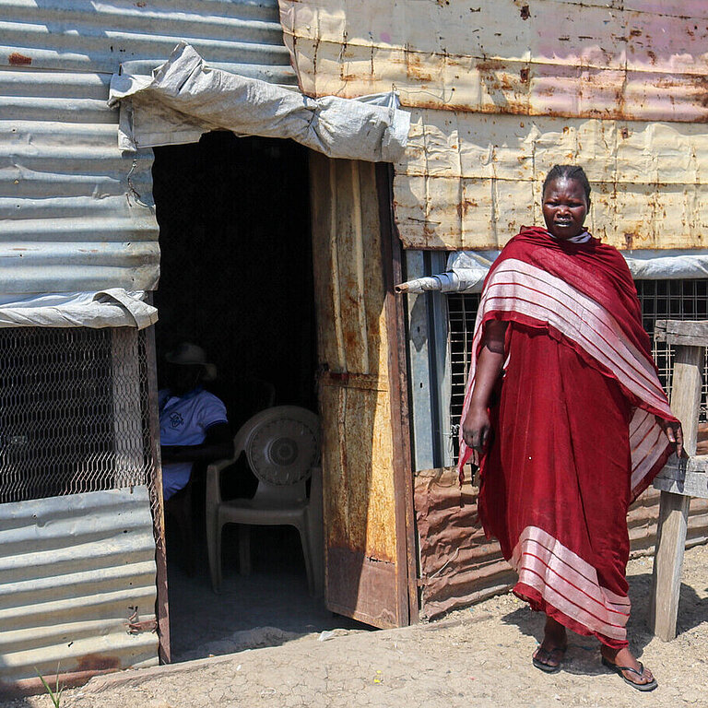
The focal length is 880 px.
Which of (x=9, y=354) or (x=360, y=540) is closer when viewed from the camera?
(x=9, y=354)

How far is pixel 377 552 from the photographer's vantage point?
4.50 meters

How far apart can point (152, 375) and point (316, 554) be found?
1.77 m

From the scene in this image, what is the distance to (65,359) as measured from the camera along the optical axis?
12.4 feet

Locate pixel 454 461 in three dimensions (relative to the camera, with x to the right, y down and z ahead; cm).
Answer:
(53, 57, 461)

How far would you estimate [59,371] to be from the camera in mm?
3771

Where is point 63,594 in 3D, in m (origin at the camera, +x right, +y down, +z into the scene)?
(-1.23, 1.02, 3.71)

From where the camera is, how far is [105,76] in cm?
370

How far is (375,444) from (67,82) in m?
2.21

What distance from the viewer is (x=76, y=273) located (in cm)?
366

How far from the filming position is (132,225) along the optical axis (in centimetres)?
377

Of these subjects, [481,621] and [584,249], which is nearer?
[584,249]

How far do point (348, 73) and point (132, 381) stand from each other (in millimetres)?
1765

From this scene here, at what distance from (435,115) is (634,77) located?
1.31m

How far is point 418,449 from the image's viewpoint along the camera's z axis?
4410 mm

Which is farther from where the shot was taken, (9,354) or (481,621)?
(481,621)

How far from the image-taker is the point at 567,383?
3627mm

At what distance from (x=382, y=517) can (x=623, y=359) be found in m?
1.49

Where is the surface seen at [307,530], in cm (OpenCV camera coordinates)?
(-27, 102, 505)

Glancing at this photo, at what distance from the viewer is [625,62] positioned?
486 centimetres

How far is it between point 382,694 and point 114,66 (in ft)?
9.40
